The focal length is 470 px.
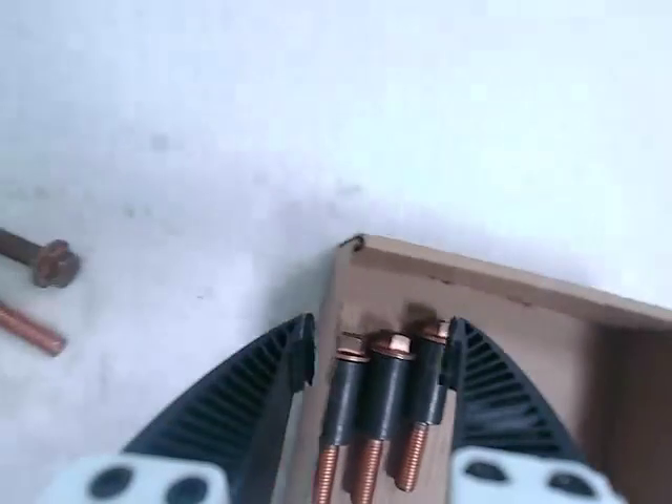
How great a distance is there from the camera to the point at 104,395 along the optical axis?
191 mm

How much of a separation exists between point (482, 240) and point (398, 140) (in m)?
0.062

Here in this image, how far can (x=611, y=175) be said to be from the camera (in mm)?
237

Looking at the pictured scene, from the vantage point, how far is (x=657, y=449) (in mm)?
202

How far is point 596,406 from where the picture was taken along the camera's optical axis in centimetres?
23.0

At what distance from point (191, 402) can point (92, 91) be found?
0.154 metres

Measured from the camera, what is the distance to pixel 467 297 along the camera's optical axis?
0.715 ft

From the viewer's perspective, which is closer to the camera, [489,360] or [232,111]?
[489,360]

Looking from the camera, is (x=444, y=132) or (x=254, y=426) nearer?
(x=254, y=426)

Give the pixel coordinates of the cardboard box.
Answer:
[494, 281]

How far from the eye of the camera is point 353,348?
194 mm

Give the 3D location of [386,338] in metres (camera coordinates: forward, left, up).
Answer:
(0.204, -0.018, -0.037)

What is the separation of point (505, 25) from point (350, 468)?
0.712ft

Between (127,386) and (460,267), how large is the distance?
140mm

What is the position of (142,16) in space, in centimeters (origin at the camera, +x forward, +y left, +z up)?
(19.7, 8.4, 9.8)

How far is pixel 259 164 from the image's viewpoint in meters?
0.204

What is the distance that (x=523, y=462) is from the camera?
0.075m

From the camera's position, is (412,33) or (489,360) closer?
(489,360)
